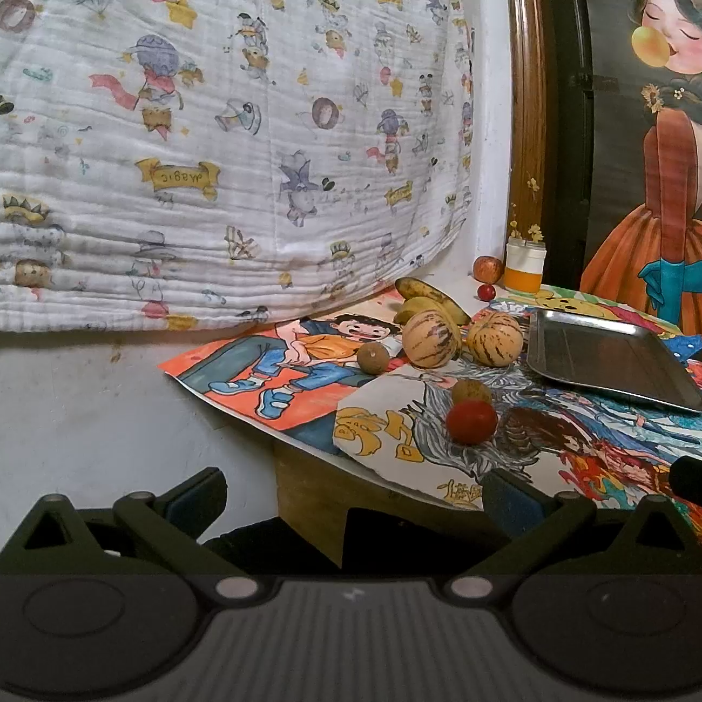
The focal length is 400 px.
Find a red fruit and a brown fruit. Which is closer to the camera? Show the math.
Red fruit: at (472, 420), depth: about 23.7 cm
Brown fruit: at (372, 357), depth: about 33.3 cm
Depths: 23.7 < 33.3
Closer: red fruit
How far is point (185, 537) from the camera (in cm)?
7.4
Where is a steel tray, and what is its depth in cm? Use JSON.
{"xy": [621, 359], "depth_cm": 41.8}
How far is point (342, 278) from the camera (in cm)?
44.6
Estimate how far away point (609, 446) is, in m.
0.243
